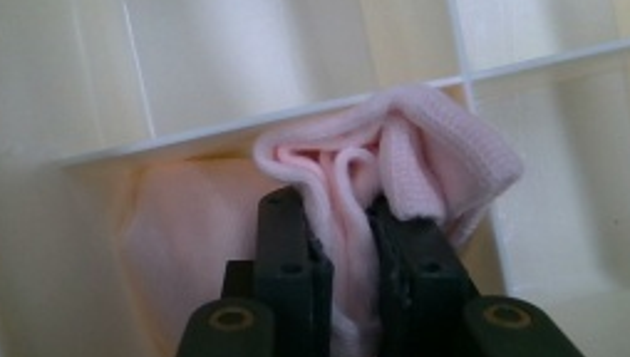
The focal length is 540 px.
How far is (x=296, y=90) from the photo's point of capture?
0.133m

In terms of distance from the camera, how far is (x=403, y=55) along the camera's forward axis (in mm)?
136

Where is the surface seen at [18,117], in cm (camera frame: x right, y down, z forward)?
(-7.1, -1.5, 12.6)

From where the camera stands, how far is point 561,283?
140 mm

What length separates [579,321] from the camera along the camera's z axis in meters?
0.141

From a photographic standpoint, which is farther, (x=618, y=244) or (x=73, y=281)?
(x=618, y=244)

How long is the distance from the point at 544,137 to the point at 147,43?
4.00 inches

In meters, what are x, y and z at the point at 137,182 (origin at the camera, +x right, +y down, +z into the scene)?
(-0.038, 0.001, 0.112)

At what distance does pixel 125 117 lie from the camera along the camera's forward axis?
12.7cm

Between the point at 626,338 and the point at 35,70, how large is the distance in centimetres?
15.8

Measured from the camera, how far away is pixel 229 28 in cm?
13.1

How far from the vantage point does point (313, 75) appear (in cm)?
13.3

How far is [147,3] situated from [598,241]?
0.420 ft

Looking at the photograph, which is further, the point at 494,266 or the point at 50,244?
the point at 494,266

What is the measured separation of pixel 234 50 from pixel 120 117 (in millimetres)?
32

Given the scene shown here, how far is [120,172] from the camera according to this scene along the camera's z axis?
111mm
